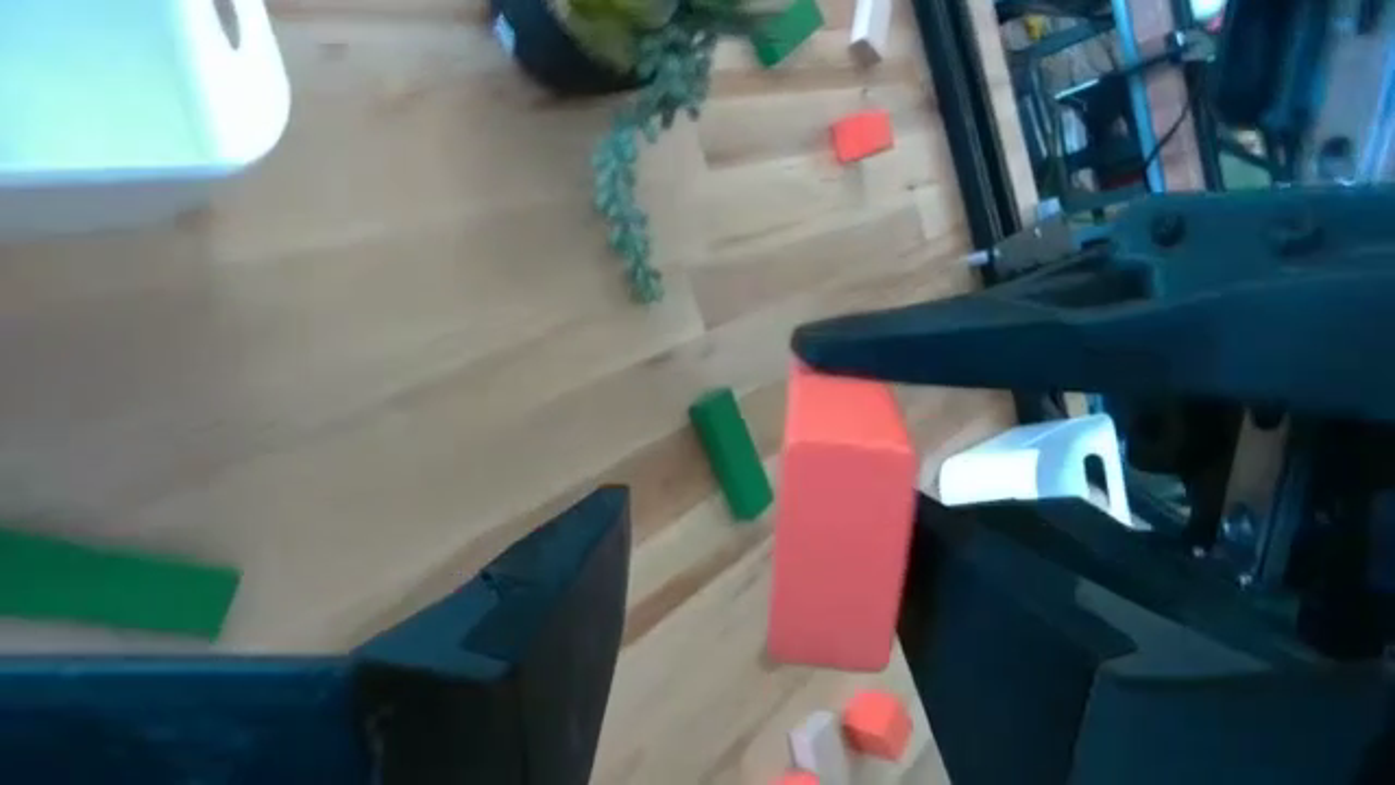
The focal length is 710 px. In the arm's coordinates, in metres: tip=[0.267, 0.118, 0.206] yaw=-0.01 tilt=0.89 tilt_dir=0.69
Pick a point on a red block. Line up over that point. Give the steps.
Red block: pixel (844, 493)
Going straight down, the gripper lands at: (335, 522)
Gap right in the image ≈ -0.016 m (measured in the arm's xy plane; from this camera angle, the point appears right of the landing spot)
Gap up in the image ≈ 0.003 m
Image right, in the arm's axes = (cos(yaw), sin(yaw)) = (cos(-0.01), sin(-0.01)) = (1.000, -0.010)
Image up, in the arm's axes = (-sin(yaw), cos(yaw)) = (0.010, 1.000)
Move = gap right * image right + gap up * image up = -0.016 * (1.000, -0.010) + 0.003 * (0.010, 1.000) = (-0.016, 0.003) m
Goal = tip + move = (0.267, 0.118) + (-0.016, 0.003) = (0.251, 0.121) m
Distance to move = sqrt((-0.016)^2 + 0.003^2) = 0.016 m
Lined up already (within 0.02 m)? 0.016 < 0.02, so yes
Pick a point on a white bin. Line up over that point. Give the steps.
White bin: pixel (142, 79)
Going straight down, the gripper lands at: (335, 522)
Gap right in the image ≈ -0.075 m
Gap up in the image ≈ 0.149 m
Image right, in the arm's axes = (cos(yaw), sin(yaw)) = (cos(-0.01), sin(-0.01)) = (1.000, -0.010)
Image up, in the arm's axes = (-sin(yaw), cos(yaw)) = (0.010, 1.000)
Move = gap right * image right + gap up * image up = -0.075 * (1.000, -0.010) + 0.149 * (0.010, 1.000) = (-0.074, 0.150) m
Goal = tip + move = (0.267, 0.118) + (-0.074, 0.150) = (0.193, 0.268) m
Distance to move = sqrt((-0.074)^2 + 0.150^2) = 0.167 m
Lined up already (within 0.02 m)? 0.167 >= 0.02, so no
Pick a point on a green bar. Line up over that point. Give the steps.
Green bar: pixel (720, 424)
Going straight down, the gripper lands at: (335, 522)
Gap right in the image ≈ 0.194 m
Gap up in the image ≈ 0.056 m
Image right, in the arm's axes = (cos(yaw), sin(yaw)) = (cos(-0.01), sin(-0.01)) = (1.000, -0.010)
Image up, in the arm's axes = (-sin(yaw), cos(yaw)) = (0.010, 1.000)
Move = gap right * image right + gap up * image up = 0.194 * (1.000, -0.010) + 0.056 * (0.010, 1.000) = (0.195, 0.054) m
Goal = tip + move = (0.267, 0.118) + (0.195, 0.054) = (0.462, 0.172) m
Distance to move = sqrt(0.195^2 + 0.054^2) = 0.202 m
Lined up already (within 0.02 m)? 0.202 >= 0.02, so no
